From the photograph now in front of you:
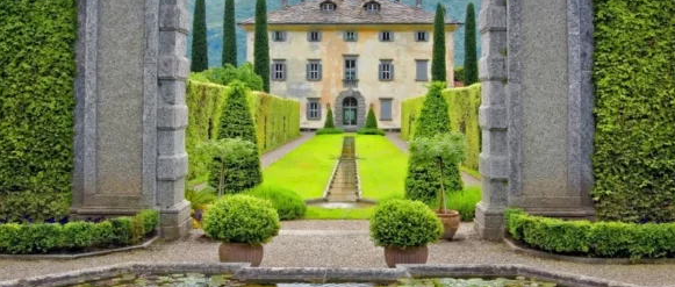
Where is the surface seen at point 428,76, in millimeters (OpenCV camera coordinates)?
(6538, -4864, 53573)

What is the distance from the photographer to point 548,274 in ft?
27.3

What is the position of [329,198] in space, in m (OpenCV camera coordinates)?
(-0.19, 1.33, 18.41)

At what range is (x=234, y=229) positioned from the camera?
30.5 ft

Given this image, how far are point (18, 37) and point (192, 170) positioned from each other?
30.4 feet

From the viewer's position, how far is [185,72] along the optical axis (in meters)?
11.4

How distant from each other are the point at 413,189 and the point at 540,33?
16.5 feet

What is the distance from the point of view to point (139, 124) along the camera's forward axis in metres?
11.0

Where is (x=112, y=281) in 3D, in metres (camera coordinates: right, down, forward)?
(-2.45, 1.50, 8.29)

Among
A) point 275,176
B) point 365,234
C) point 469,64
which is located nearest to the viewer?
point 365,234

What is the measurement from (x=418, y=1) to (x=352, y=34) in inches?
404

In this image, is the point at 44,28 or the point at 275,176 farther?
the point at 275,176

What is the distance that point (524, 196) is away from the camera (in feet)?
36.1

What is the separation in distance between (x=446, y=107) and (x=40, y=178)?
354 inches

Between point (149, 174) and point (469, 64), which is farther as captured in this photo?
point (469, 64)

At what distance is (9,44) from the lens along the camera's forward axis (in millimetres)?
11007

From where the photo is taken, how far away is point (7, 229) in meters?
10.2

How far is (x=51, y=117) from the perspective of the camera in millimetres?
11051

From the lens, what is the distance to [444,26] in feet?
170

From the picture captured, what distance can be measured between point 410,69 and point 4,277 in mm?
46755

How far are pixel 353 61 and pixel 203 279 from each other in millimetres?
47097

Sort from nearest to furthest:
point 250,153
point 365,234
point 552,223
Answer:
point 552,223
point 365,234
point 250,153

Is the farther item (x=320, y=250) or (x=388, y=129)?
(x=388, y=129)
